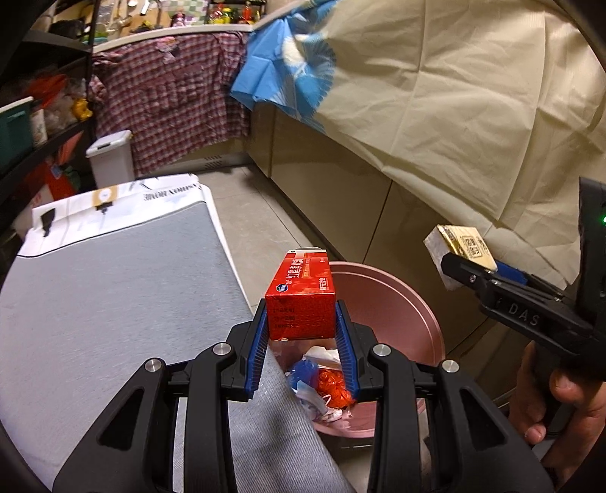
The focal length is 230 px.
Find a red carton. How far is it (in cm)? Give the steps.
Pixel: (301, 299)
Edges: (264, 295), (335, 292)
Apparent size = sqrt((335 - 264)^2 + (295 - 292)^2) = 71 px
True size: about 3.3 cm
Depth = focal length * true size / apparent size = 230 * 3.3 / 71 = 10.7 cm
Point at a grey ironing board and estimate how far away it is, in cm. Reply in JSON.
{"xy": [113, 288], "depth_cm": 21.3}
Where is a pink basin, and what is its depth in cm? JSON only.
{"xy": [401, 303], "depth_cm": 33.6}
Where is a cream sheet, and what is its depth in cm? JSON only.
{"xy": [454, 94], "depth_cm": 21.6}
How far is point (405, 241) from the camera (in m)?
0.422
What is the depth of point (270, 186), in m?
1.124
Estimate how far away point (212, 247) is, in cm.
27.9
